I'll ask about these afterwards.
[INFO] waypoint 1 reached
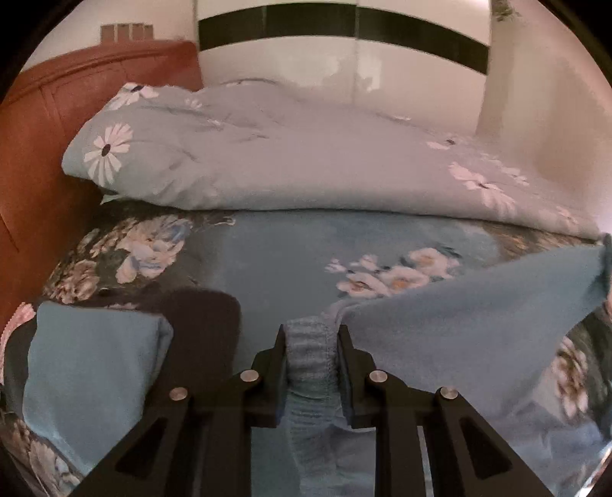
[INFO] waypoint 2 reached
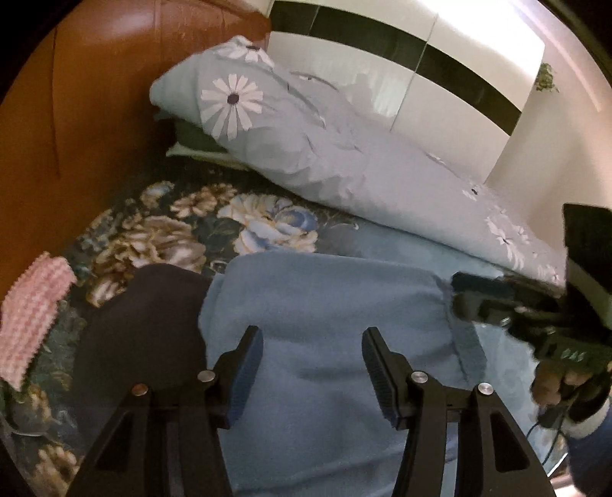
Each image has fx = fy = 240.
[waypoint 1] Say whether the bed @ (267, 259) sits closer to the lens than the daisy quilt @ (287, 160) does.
Yes.
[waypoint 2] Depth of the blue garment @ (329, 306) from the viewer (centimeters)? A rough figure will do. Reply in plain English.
Approximately 16 cm.
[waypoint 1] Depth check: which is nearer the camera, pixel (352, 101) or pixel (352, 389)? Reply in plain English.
Pixel (352, 389), by the look of it.
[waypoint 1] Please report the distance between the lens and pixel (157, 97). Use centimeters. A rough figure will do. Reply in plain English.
Estimated at 43 cm.
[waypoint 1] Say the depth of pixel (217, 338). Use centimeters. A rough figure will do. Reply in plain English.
Depth: 19 cm.
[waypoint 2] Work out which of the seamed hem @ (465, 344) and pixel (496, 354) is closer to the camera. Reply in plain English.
The seamed hem @ (465, 344) sits closer.
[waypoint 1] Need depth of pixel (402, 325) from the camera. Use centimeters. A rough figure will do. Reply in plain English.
Looks like 18 cm.
